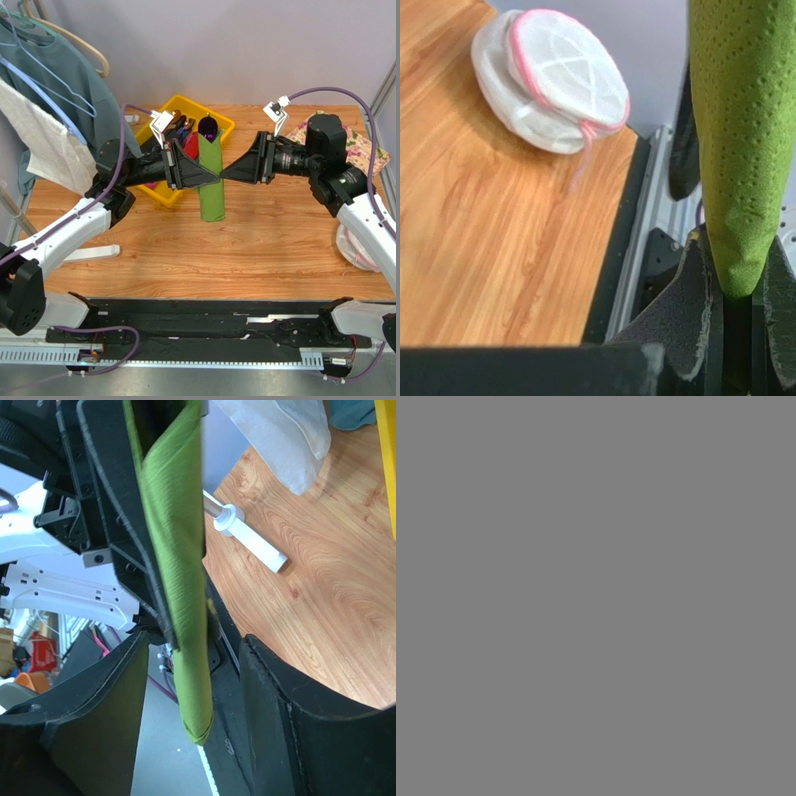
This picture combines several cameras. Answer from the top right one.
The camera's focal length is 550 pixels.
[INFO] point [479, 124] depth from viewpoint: 23.4 inches
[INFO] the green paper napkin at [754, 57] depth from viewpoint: 3.1 inches
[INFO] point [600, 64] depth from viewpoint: 25.1 inches
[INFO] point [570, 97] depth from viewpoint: 22.7 inches
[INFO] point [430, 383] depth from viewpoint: 1.4 inches
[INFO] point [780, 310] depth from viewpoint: 3.4 inches
